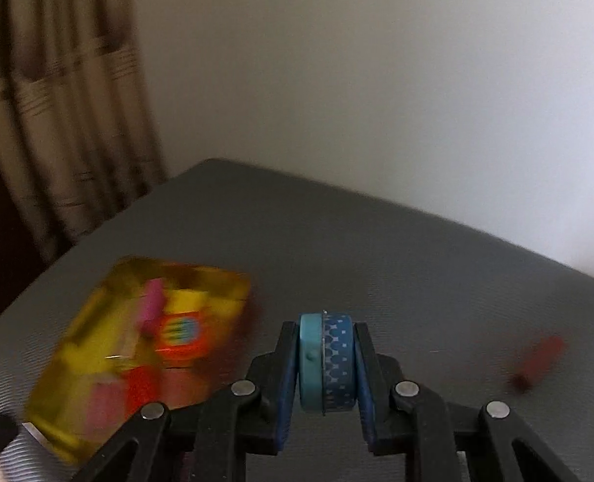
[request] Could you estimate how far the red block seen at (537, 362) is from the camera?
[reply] Looks like 19.9cm.
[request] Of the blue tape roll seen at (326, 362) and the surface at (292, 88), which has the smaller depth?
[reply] Should be the blue tape roll seen at (326, 362).
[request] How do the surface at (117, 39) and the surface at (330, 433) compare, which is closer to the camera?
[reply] The surface at (330, 433) is nearer.
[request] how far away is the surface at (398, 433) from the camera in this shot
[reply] 6.0cm from the camera.
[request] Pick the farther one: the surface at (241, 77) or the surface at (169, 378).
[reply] The surface at (241, 77), it's more distant.
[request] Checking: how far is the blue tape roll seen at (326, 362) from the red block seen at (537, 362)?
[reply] Roughly 25.1cm.
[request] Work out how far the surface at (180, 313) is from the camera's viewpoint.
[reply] Somewhere near 27.1cm.
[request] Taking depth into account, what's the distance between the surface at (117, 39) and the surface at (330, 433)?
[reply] Estimated: 91.1cm.
